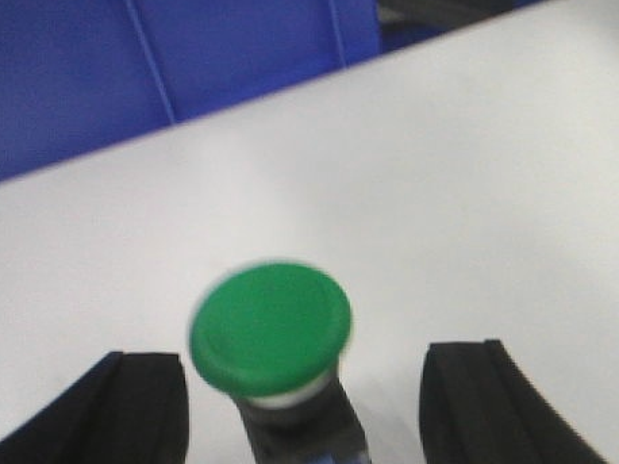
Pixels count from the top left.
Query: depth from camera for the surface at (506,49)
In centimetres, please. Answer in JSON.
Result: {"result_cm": 34.7}
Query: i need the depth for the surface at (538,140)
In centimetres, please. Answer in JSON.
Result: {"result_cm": 29.0}
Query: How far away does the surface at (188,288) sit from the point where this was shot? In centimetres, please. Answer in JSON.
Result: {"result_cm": 25.8}
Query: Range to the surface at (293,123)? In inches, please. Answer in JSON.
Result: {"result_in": 12.9}
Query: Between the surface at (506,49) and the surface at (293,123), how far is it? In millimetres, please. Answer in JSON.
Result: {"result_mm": 119}
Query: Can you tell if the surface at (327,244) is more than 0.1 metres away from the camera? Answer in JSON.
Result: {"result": true}
